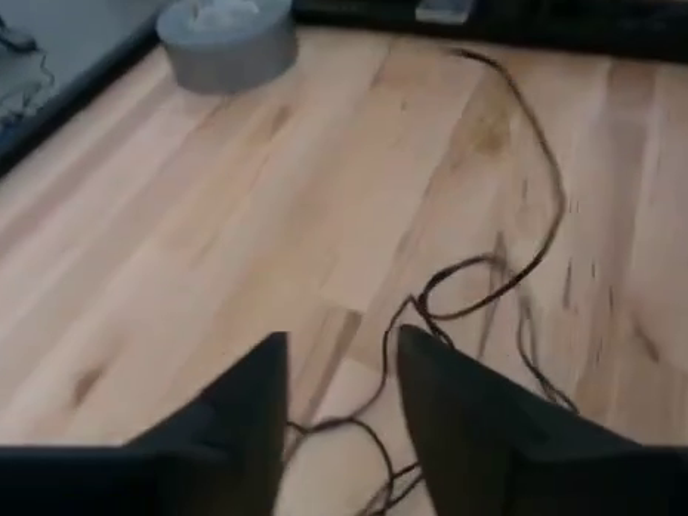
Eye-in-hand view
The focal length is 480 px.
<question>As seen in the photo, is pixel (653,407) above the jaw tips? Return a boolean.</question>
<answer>False.</answer>
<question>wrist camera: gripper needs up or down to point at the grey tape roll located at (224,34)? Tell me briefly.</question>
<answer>In the picture, up.</answer>
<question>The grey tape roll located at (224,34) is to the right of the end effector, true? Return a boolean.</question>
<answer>False</answer>
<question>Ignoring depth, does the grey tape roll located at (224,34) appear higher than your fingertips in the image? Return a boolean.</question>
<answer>True.</answer>
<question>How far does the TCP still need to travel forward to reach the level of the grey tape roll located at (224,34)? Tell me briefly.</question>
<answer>389 mm in the pointing direction.</answer>
